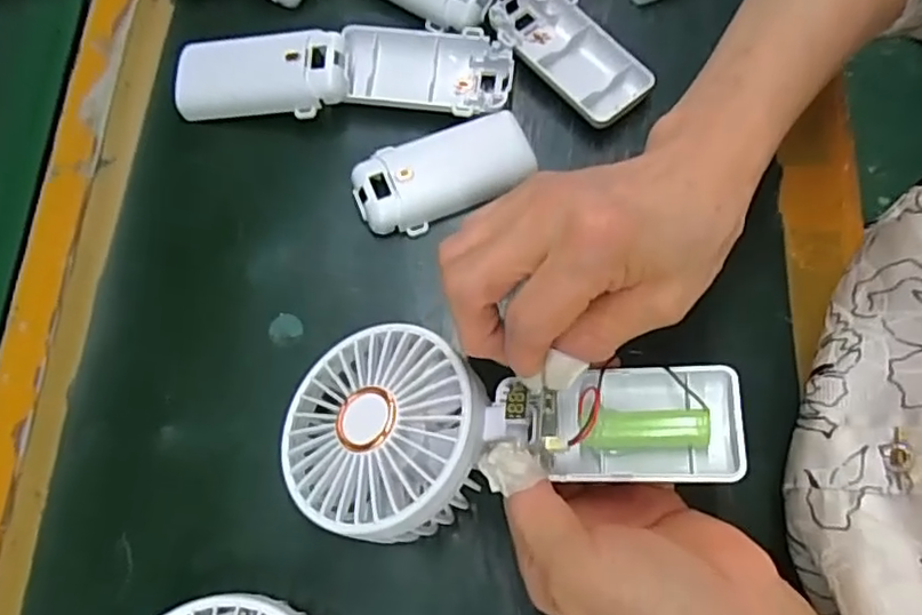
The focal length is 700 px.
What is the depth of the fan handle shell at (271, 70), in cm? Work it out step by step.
Edge pixels: (174, 86), (346, 71)
Physical span: about 9.2 cm
Span in pixels = sqrt((346 - 174)^2 + (86 - 71)^2) = 173 px
Depth = focal length * physical span / span in pixels = 700 * 9.2 / 173 = 37.2 cm
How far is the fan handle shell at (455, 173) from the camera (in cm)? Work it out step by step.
Edge pixels: (359, 211), (523, 132)
Physical span: about 9.6 cm
Span in pixels = sqrt((523 - 359)^2 + (211 - 132)^2) = 182 px
Depth = focal length * physical span / span in pixels = 700 * 9.6 / 182 = 36.9 cm
